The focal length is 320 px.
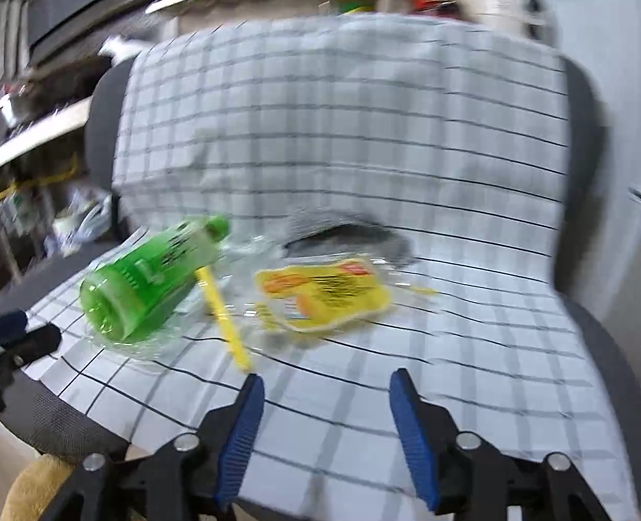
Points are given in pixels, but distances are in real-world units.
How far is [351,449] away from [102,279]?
0.243 meters

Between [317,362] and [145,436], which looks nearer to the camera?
[145,436]

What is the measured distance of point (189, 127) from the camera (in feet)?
1.351

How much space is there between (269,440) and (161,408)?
84 millimetres

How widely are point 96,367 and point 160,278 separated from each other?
10.5 centimetres

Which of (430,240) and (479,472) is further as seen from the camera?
(430,240)

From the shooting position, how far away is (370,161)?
0.400 meters

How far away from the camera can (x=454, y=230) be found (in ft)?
1.334

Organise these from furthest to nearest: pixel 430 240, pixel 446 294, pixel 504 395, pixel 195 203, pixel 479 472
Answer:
pixel 195 203 > pixel 430 240 > pixel 446 294 > pixel 504 395 > pixel 479 472

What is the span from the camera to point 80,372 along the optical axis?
0.736 feet

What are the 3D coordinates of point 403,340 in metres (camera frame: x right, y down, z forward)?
(0.074, 0.070, 0.272)

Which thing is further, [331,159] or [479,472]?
[331,159]

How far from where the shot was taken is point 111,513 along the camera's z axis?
1.76 inches

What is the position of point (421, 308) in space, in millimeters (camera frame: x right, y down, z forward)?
(104, 48, 318)

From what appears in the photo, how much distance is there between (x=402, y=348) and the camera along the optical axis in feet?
0.860

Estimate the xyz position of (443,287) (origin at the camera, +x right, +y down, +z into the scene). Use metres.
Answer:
(0.144, 0.029, 0.360)

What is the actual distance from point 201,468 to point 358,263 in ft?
0.978

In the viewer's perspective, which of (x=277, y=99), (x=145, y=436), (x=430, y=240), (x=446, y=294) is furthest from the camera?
(x=430, y=240)

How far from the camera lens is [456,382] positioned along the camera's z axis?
224mm

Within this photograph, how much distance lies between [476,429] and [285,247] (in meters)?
0.324

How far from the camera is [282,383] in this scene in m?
0.224

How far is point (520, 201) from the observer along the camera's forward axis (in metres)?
0.362

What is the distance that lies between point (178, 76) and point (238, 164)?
0.626 ft
